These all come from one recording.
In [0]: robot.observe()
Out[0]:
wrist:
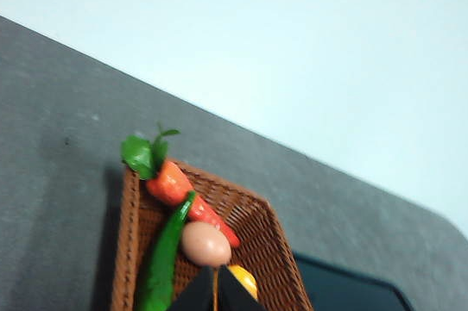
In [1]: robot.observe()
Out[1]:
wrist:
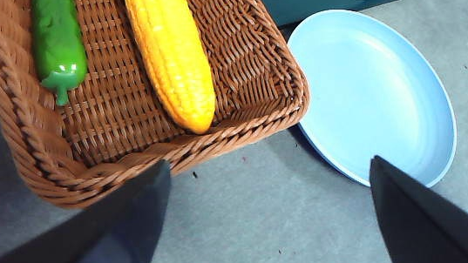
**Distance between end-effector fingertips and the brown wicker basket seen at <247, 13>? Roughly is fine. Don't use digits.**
two hundred twenty-eight millimetres

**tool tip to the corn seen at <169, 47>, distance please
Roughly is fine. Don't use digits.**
one hundred eighty-four millimetres

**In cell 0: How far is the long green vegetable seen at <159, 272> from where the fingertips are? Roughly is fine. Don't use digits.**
two hundred thirty-five millimetres

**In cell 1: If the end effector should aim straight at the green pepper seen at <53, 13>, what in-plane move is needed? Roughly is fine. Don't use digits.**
left by one hundred fifty-three millimetres; up by thirteen millimetres

